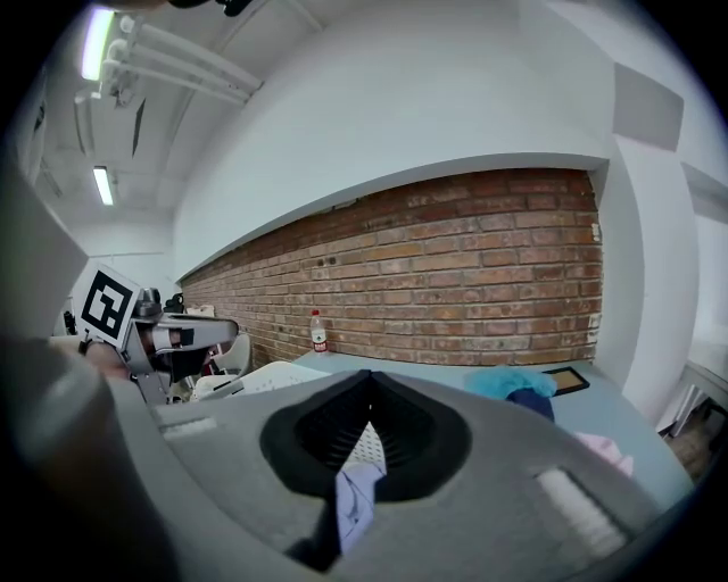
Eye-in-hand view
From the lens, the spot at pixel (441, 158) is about 39.6 cm away.
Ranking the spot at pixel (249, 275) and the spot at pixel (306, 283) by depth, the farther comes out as the spot at pixel (249, 275).
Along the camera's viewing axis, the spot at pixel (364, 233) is 67.9 cm out.
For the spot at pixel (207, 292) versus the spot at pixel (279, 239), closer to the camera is the spot at pixel (279, 239).
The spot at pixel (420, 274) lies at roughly 60.1 cm from the camera.
